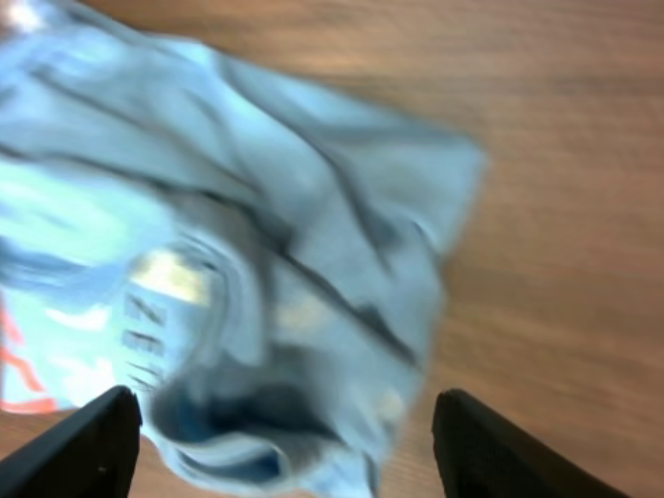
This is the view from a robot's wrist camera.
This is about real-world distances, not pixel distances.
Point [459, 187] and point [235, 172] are 90 millimeters apart.
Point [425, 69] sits 199 millimeters from the camera.
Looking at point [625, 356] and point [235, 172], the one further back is point [625, 356].
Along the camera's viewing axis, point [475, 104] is 201 millimeters out.
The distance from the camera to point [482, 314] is 222 millimeters.
